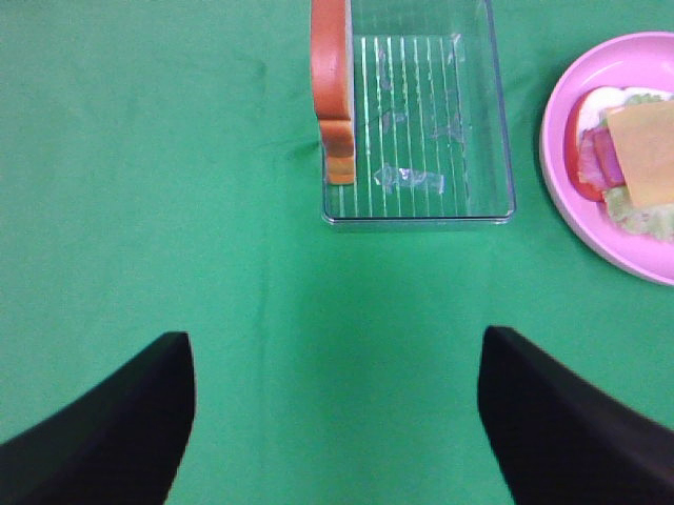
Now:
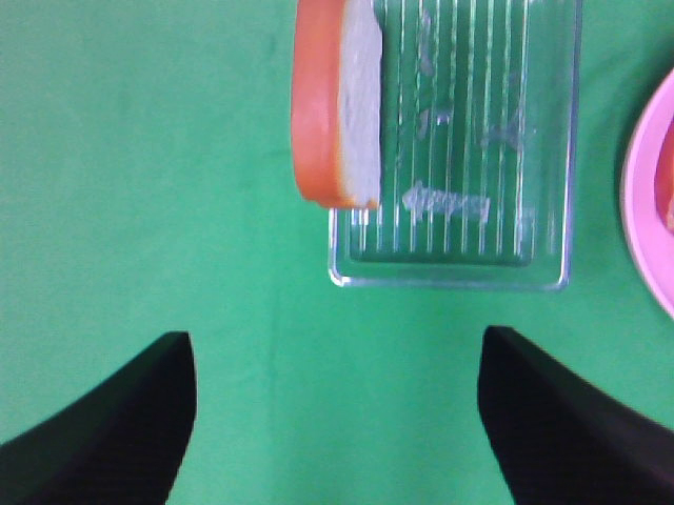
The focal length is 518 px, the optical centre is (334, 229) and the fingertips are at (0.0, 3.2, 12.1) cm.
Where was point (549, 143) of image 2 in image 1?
[482, 136]
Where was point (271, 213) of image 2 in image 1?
[261, 191]
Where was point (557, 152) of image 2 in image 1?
[489, 142]
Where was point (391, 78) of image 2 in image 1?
[358, 91]
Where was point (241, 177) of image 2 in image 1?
[235, 164]
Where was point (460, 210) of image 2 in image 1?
[421, 184]
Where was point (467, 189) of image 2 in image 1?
[425, 168]
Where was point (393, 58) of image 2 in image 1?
[358, 79]
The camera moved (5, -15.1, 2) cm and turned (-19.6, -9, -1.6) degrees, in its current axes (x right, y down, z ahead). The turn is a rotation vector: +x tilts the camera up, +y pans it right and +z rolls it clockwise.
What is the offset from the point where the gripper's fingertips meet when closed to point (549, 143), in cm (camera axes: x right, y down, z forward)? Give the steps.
In image 1: (482, 136)
Lens distortion: small
Without the rotation = (482, 136) rotated by (19.6, 9, 1.6) degrees = (610, -75)
Disparity in y = -75 - 143 = -218 px
Pixels from centre = -75 - 229 = -304 px
Depth = (focal length × move down - pixels from centre × move ahead) / disparity = (518 × (-15.1) - (-304) × 2) / (-218) = (-7821.8 - (-608)) / (-218) = -7213.8 / (-218) = 33.1 cm
Right of the camera ≈ 13.6 cm
Down from the camera ≈ -5.4 cm
From the fingertips = (right, down, depth) - fingertips = (13.6, -5.4, 33.1) - (0.0, 3.2, 12.1) = (13.6, -8.6, 21.0) cm
Would closing now pinch that exact spot? no
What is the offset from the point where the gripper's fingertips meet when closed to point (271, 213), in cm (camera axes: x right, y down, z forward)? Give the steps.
In image 1: (261, 191)
Lens distortion: small
Without the rotation = (261, 191) rotated by (19.6, 9, 1.6) degrees = (345, 1)
Disparity in y = 1 - 213 = -212 px
Pixels from centre = 1 - 229 = -228 px
Depth = (focal length × move down - pixels from centre × move ahead) / disparity = (518 × (-15.1) - (-228) × 2) / (-212) = (-7821.8 - (-456)) / (-212) = -7365.8 / (-212) = 34.7 cm
Right of the camera = (x - centre x) × depth / focal length = (271 - 334) × 34.7 / 518 = -4.2 cm
Down from the camera = (y - centre y) × depth / focal length = (213 - 229) × 34.7 / 518 = -1.1 cm
From the fingertips = (right, down, depth) - fingertips = (-4.2, -1.1, 34.7) - (0.0, 3.2, 12.1) = (-4.2, -4.3, 22.6) cm
Would closing now pinch that exact spot? no
